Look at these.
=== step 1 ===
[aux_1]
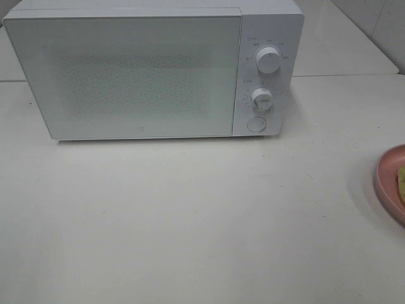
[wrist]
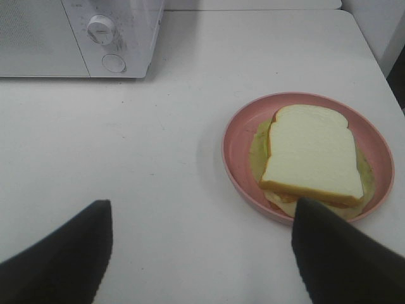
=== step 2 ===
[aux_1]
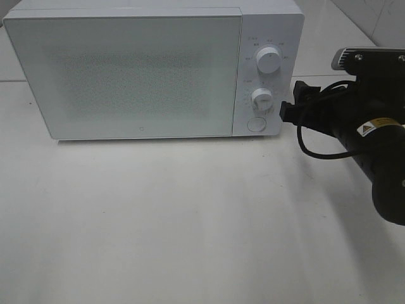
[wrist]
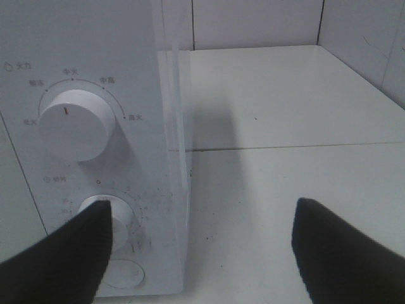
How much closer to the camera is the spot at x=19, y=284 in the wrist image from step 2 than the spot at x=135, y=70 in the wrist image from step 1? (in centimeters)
44.5
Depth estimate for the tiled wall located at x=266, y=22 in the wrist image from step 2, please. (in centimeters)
94.1
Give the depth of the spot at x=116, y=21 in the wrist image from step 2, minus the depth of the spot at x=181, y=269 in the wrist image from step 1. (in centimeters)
-18.0
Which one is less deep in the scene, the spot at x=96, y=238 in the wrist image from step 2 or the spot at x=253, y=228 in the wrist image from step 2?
spot at x=96, y=238 in the wrist image from step 2
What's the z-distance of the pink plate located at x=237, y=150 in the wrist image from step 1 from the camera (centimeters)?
43.1
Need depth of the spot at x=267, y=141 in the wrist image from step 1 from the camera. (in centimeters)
39.3
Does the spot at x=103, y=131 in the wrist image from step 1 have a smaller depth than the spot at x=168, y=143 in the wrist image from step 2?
No
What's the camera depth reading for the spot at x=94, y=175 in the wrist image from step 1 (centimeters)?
42.0
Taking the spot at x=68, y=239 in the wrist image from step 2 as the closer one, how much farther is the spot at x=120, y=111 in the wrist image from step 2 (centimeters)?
9.6
